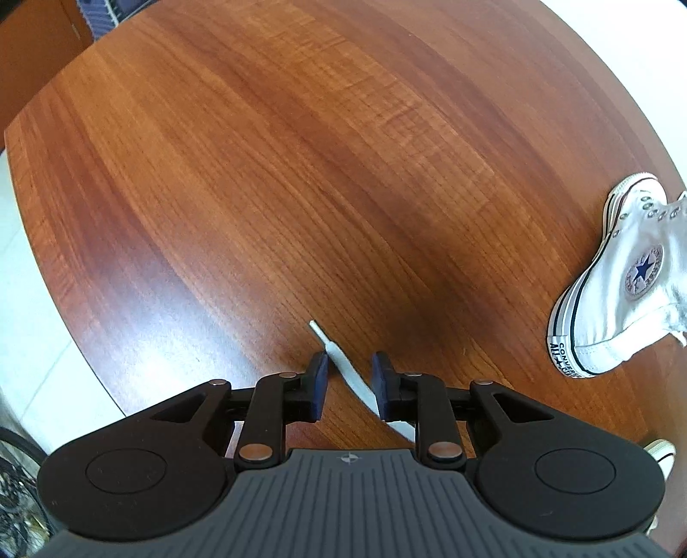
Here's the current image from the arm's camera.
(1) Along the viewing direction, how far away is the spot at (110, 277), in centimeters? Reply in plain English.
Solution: Along the camera's viewing axis, the spot at (110, 277) is 15.8 centimeters out.
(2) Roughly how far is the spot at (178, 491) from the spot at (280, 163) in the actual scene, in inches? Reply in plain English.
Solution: A straight line from the spot at (178, 491) to the spot at (280, 163) would be 7.1 inches long.
